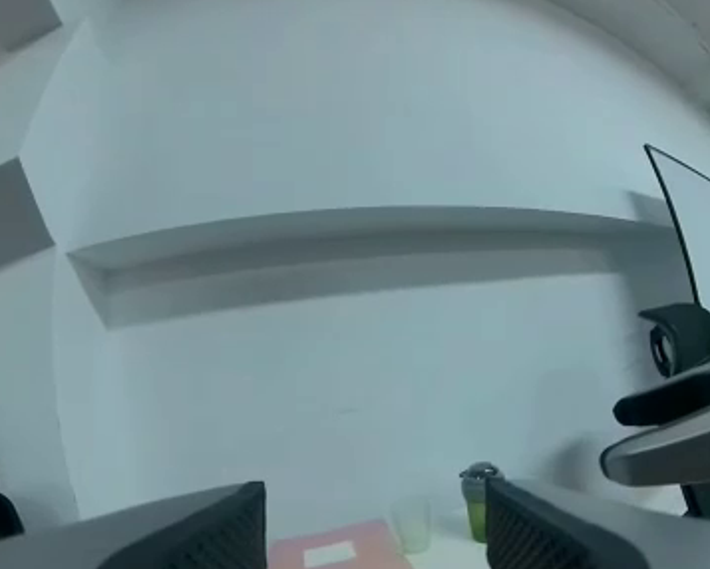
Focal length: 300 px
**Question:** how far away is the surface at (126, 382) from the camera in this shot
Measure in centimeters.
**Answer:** Close to 60.9 cm.

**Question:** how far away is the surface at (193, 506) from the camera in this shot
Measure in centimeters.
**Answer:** Close to 5.8 cm.

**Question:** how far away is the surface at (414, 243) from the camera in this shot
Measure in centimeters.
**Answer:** Close to 83.3 cm.

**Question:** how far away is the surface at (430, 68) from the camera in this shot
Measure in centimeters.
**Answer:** Close to 84.1 cm.

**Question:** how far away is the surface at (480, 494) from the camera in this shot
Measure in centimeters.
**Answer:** Close to 43.1 cm.

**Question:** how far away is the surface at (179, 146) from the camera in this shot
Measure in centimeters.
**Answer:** Close to 62.7 cm.

